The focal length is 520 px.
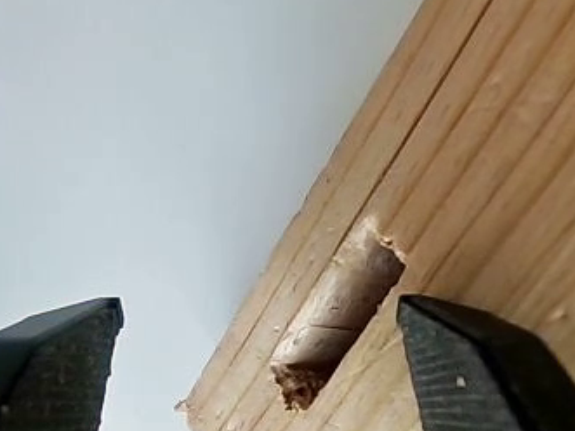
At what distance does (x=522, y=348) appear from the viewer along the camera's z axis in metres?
0.068

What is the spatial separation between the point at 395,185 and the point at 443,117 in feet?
0.049

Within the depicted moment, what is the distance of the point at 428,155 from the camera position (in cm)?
10.4

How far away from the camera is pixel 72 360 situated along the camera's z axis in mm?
76

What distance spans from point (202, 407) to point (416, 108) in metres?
0.096

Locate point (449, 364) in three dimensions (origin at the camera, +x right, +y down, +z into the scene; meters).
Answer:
(0.023, 0.021, 0.074)

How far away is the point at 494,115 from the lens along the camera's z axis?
96 mm

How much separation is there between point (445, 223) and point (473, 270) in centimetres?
1.0

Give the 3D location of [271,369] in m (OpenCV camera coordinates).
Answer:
(-0.004, 0.037, 0.125)

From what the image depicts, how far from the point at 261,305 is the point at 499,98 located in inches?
2.74

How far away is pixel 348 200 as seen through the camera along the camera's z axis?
11.6 centimetres

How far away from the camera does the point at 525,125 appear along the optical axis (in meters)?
0.092

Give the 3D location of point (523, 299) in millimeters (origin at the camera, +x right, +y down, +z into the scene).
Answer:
(38, 14, 88)

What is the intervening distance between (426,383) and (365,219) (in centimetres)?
3.9

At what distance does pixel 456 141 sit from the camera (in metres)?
0.101

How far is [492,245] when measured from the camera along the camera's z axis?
0.093m

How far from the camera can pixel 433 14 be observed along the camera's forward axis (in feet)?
0.355

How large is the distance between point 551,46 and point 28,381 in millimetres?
93
